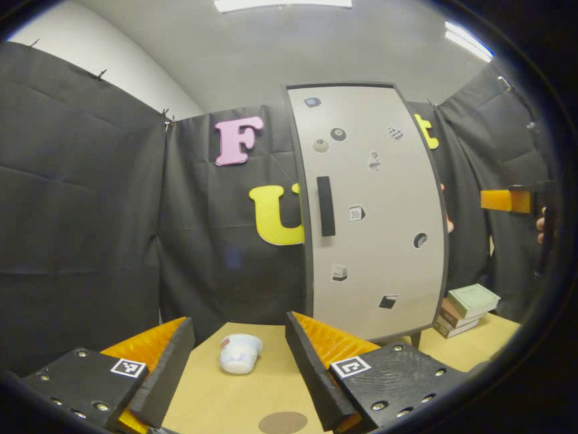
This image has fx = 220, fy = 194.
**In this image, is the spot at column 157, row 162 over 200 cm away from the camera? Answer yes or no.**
No.

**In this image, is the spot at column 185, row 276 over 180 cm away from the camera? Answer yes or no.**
No.

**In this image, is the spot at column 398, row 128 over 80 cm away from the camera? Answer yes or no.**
No.

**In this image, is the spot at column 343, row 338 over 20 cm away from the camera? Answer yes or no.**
No.

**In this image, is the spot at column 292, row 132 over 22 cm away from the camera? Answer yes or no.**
Yes.

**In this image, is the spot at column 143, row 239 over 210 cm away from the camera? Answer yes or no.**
No.

